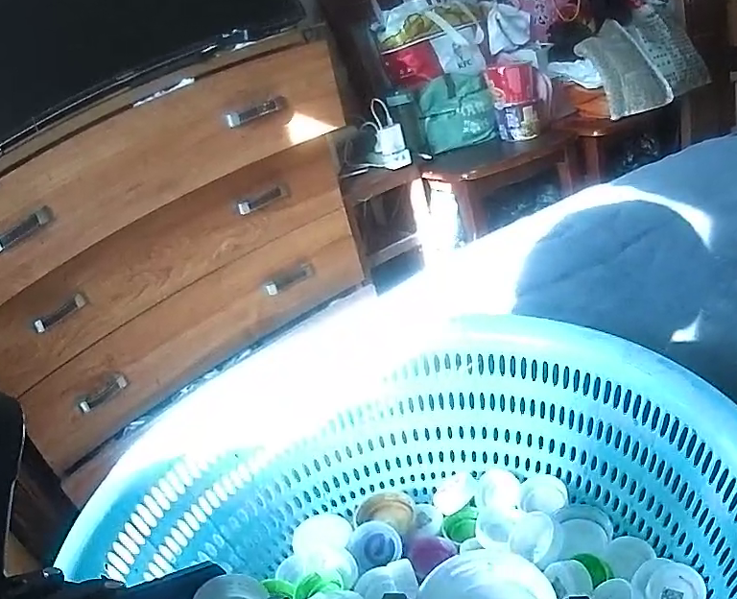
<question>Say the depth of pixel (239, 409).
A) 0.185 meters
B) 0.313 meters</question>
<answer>B</answer>
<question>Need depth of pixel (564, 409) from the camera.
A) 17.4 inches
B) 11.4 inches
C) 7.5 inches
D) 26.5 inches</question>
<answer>B</answer>
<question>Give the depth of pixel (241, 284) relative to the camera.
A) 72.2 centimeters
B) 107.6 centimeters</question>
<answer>B</answer>
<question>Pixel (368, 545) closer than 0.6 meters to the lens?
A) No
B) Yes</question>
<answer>B</answer>
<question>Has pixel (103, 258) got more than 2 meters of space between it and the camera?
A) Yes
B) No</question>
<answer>B</answer>
